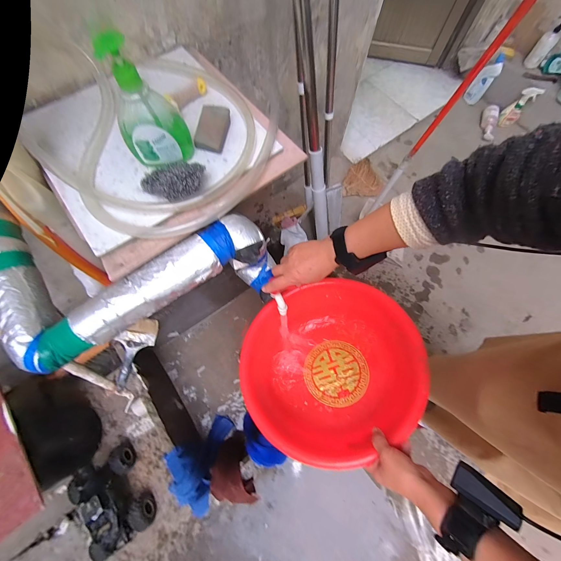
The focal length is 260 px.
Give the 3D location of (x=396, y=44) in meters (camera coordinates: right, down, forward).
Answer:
(0.669, -1.366, 1.481)

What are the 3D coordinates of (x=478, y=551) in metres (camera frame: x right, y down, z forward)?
(0.224, 0.306, 0.289)

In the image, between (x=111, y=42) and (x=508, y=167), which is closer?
(x=508, y=167)

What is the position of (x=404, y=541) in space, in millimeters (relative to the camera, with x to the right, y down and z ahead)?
(410, 861, 846)

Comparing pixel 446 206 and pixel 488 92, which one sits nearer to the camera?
pixel 446 206

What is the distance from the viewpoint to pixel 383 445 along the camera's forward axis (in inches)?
16.04

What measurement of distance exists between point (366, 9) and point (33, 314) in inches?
44.56

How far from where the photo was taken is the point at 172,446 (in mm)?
587

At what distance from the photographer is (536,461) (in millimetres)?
478

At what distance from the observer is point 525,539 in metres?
0.856

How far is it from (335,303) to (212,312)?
43.7 centimetres

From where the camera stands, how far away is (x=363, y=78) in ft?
4.894

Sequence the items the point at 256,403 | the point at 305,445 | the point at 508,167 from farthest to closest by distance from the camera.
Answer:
the point at 256,403 > the point at 305,445 > the point at 508,167

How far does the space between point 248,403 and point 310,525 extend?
0.672 meters

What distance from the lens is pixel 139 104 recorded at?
13.89 inches

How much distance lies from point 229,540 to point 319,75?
1.533 metres

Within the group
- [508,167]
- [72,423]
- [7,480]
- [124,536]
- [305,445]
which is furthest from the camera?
[72,423]

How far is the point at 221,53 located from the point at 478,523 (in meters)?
0.966

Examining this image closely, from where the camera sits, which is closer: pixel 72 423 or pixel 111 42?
pixel 111 42

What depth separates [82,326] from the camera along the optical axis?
37.7 cm

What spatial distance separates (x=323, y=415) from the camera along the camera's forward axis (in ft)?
1.889

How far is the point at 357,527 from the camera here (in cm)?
85.9

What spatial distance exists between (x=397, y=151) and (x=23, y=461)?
1.856 m
